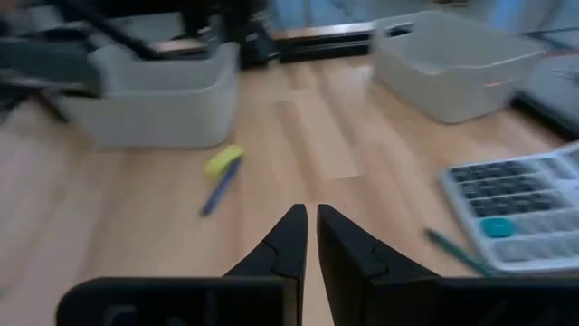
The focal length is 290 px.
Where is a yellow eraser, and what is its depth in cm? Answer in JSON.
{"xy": [215, 166], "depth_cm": 33.1}
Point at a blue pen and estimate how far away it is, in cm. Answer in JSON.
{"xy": [218, 193], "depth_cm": 30.1}
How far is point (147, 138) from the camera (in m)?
0.354
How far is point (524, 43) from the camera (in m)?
0.372
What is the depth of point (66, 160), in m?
0.358
